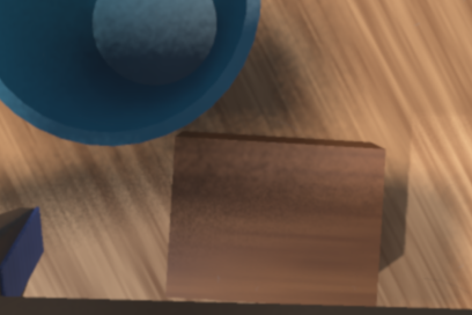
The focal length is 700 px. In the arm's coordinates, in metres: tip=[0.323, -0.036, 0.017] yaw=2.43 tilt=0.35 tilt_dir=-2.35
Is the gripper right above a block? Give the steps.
Block: pixel (275, 219)
Where the gripper would land: (254, 185)
Error right in the picture ~ 0.006 m
Error up in the picture ~ -0.010 m
Picture right, in the arm's axes = (cos(yaw), sin(yaw)) = (cos(2.43), sin(2.43)) = (-0.757, 0.653)
Picture up, in the arm's axes = (-sin(yaw), cos(yaw)) = (-0.653, -0.757)
Move = error right * picture right + error up * picture up = 0.006 * (-0.757, 0.653) + (-0.010) * (-0.653, -0.757) = (0.002, 0.011) m
New position = tip + move = (0.323, -0.036) + (0.002, 0.011) = (0.325, -0.025) m
Distance to move = sqrt(0.002**2 + 0.011**2) = 0.011 m
Lined up (within 0.02 m)? 0.011 < 0.02, so yes
